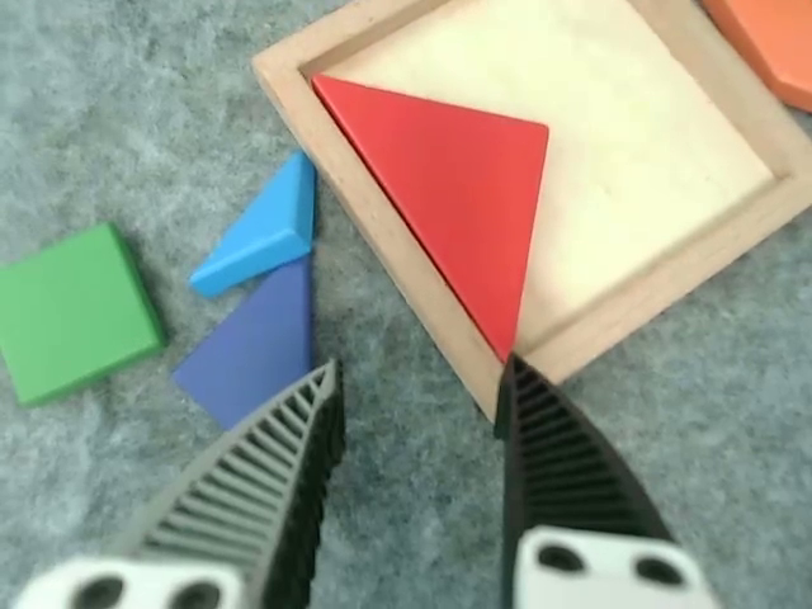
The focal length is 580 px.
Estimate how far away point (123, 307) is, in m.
0.145
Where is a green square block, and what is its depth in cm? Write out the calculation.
Position in the image: (70, 312)
Opposite edges: (41, 250), (96, 377)
Span in pixels = √((96 − 41)² + (377 − 250)²) = 138 px
Actual span ≈ 3.6 cm
Distance = focal length × actual span / span in pixels = 580 × 3.6 / 138 = 15.1 cm
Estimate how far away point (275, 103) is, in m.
0.163
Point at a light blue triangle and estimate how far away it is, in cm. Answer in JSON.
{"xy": [260, 235], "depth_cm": 14.5}
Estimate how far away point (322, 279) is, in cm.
15.9
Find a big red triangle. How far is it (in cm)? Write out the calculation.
Position in the image: (456, 190)
Opposite edges: (405, 222), (544, 127)
Span in pixels = √((544 − 405)² + (222 − 127)²) = 168 px
Actual span ≈ 4.9 cm
Distance = focal length × actual span / span in pixels = 580 × 4.9 / 168 = 16.9 cm
